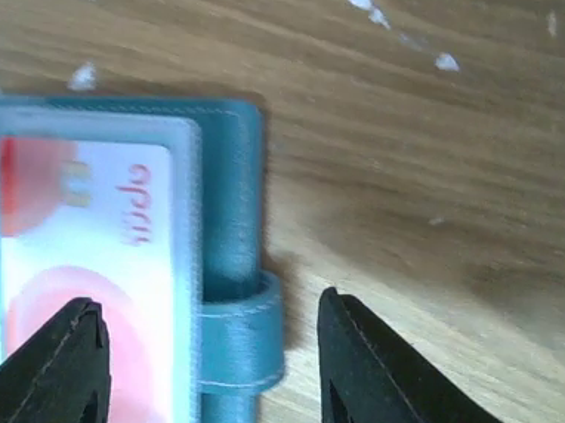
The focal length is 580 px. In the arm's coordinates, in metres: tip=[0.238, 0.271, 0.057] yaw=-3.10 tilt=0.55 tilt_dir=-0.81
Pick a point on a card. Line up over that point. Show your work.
Card: at (90, 262)
Going straight down, the gripper lands at: (288, 257)
Offset right in the image ≈ -0.046 m
Offset up in the image ≈ -0.002 m
Image right, in the arm's axes = (cos(yaw), sin(yaw)) = (cos(-3.10), sin(-3.10)) = (-0.999, -0.042)
Image up, in the arm's axes = (-sin(yaw), cos(yaw)) = (0.042, -0.999)
Move = offset right · image right + offset up · image up = -0.046 · (-0.999, -0.042) + (-0.002) · (0.042, -0.999) = (0.046, 0.004) m
Target = tip + move = (0.238, 0.271) + (0.046, 0.004) = (0.284, 0.275) m
Length of the move = √(0.046² + 0.004²) = 0.046 m
Lined up already (within 0.02 m)? 0.046 ≥ 0.02, so no
